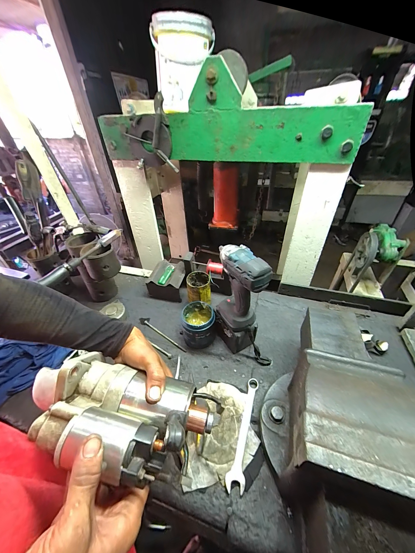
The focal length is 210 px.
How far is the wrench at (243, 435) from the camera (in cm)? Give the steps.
Edges: (255, 379), (240, 495)
Real size parallel to the image plane ≈ 24.7 cm
Size in the image = √((255 − 240)² + (495 − 379)²) = 117 px
Distance from the camera = focal length × real size ÷ size in the image = 210 × 24.7 ÷ 117 = 44.3 cm
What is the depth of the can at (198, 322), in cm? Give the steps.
Edges: (198, 301), (198, 349)
Real size parallel to the image plane ≈ 13.7 cm
Size in the image = 349 − 301 = 48 px
Distance from the camera = focal length × real size ÷ size in the image = 210 × 13.7 ÷ 48 = 59.9 cm
